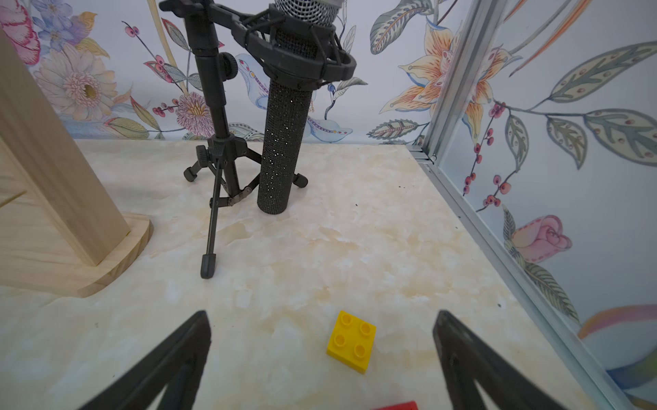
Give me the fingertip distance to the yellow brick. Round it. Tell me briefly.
The distance separating the yellow brick from the fingertips is 11 cm.
